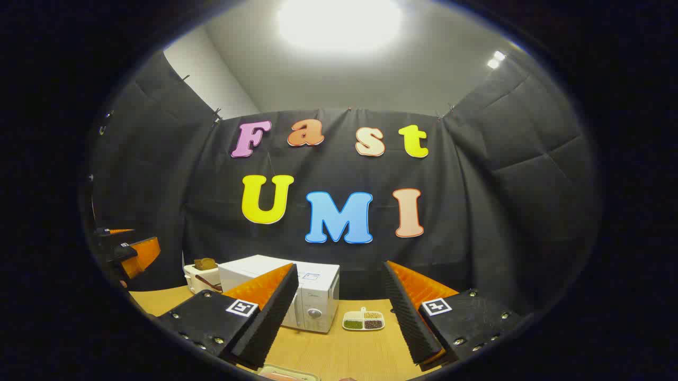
The scene depth at point column 429, row 211 is 81.8 cm.
Point column 310, row 74 sits 174.0 cm from the camera.
The distance separating point column 429, row 211 and point column 320, row 277 is roughly 66.5 cm.
Point column 226, row 162 sits 97.4 cm from the camera.
Point column 275, row 253 has a depth from the camera of 83.1 cm.
Looking through the camera, point column 475, row 215 is about 69.0 cm away.
Measured from the camera, point column 320, row 87 is 199.7 cm away.
The distance separating point column 275, row 253 and point column 475, row 215 is roughly 111.3 cm.
